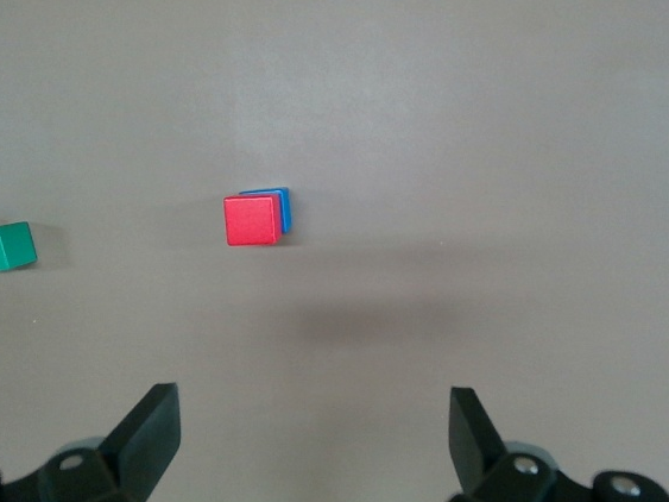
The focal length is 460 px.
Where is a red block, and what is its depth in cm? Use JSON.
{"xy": [252, 215], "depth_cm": 45.6}
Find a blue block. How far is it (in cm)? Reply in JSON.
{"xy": [286, 212], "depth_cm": 52.8}
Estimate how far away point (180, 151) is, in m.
0.55
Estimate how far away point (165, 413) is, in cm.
14.0
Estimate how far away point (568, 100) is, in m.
0.54
